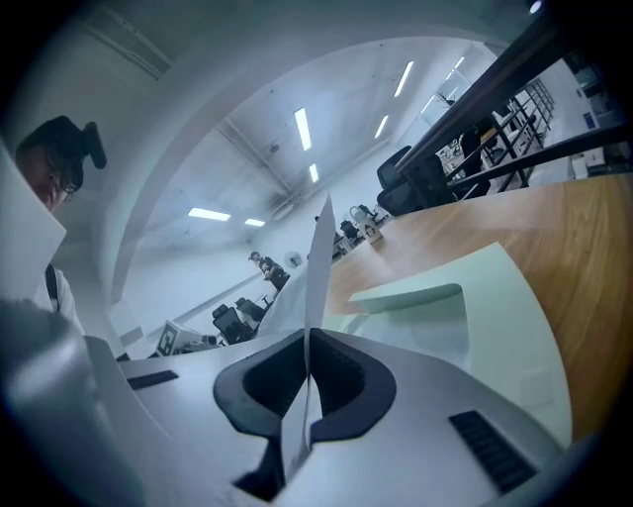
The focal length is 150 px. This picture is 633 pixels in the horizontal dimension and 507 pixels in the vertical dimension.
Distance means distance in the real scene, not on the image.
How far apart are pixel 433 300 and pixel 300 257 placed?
5.36 m

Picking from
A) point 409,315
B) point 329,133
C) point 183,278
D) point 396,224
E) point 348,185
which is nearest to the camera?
point 409,315

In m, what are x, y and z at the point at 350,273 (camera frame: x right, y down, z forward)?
(0.146, 0.075, 0.583)

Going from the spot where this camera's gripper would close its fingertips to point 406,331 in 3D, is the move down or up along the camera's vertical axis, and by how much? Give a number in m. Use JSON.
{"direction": "down", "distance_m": 0.050}

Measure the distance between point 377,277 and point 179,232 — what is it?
4270 mm

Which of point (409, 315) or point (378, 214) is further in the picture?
point (378, 214)

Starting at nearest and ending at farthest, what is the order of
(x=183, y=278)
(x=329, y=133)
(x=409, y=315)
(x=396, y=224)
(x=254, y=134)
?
(x=409, y=315) → (x=396, y=224) → (x=254, y=134) → (x=183, y=278) → (x=329, y=133)

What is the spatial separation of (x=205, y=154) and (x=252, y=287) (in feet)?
13.21

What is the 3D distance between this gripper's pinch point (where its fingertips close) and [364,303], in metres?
0.17

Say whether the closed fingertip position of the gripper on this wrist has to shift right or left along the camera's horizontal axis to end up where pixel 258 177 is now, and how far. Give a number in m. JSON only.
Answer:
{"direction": "left", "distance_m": 1.451}

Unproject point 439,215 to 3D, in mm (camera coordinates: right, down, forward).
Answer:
(435, -137, 420)

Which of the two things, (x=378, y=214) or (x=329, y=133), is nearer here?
(x=329, y=133)

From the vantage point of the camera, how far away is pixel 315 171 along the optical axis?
175.02 inches

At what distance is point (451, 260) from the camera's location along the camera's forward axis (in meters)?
0.22

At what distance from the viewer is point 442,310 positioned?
144 mm

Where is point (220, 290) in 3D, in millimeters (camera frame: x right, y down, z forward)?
(-2520, 959, 3586)

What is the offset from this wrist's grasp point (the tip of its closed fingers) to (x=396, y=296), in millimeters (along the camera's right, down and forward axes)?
(121, 5, 82)

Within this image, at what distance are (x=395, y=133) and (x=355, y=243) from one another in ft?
15.06

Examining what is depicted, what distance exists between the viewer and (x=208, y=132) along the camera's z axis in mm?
828

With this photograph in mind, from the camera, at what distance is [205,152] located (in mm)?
1968

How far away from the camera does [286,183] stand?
475.9cm

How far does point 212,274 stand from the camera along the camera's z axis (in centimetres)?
361.4

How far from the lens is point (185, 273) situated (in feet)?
9.32

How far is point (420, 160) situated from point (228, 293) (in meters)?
4.63

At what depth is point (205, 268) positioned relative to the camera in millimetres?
3491

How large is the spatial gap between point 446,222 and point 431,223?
7.5 centimetres

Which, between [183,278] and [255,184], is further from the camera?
[255,184]
